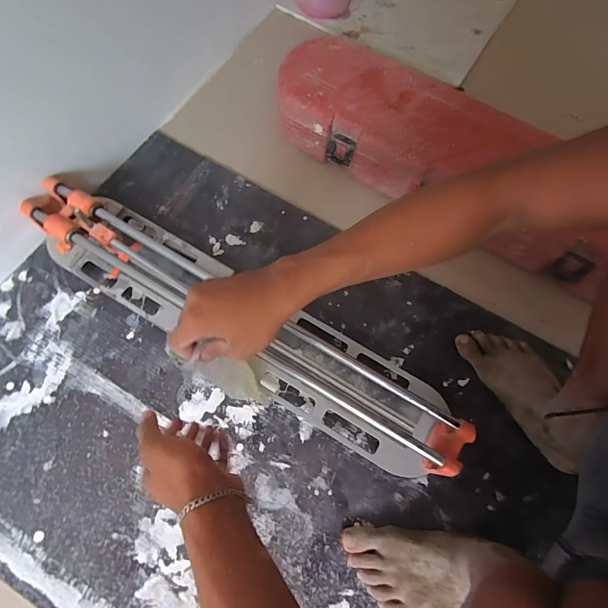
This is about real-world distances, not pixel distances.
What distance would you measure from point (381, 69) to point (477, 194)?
0.481 m

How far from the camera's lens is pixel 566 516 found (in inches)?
21.85

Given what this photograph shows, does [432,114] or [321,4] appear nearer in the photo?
[432,114]

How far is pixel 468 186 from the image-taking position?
356 millimetres

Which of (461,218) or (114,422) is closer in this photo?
(461,218)

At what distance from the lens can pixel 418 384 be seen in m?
0.608

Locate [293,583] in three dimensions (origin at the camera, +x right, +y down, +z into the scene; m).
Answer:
(-0.015, 0.390, 0.526)

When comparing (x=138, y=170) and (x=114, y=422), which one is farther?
(x=138, y=170)

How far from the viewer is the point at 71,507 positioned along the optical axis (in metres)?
0.543

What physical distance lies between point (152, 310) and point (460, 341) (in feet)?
1.735

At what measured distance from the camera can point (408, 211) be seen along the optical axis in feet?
1.219

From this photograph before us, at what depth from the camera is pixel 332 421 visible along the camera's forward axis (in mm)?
600

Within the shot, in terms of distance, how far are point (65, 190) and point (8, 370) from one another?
1.000 feet

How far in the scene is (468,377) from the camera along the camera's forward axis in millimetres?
631

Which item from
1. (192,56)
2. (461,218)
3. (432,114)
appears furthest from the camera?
(192,56)

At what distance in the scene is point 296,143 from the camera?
0.748m

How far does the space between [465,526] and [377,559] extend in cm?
14.4

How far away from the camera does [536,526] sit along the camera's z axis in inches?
21.92

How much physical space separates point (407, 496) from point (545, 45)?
5.412ft

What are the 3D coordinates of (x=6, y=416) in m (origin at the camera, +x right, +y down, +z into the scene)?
(-0.458, 0.172, 0.579)

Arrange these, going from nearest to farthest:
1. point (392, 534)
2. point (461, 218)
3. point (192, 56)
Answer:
point (461, 218) < point (392, 534) < point (192, 56)

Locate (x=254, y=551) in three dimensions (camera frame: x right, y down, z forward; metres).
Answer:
(-0.040, 0.197, 0.300)

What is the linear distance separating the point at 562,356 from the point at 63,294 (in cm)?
86.7
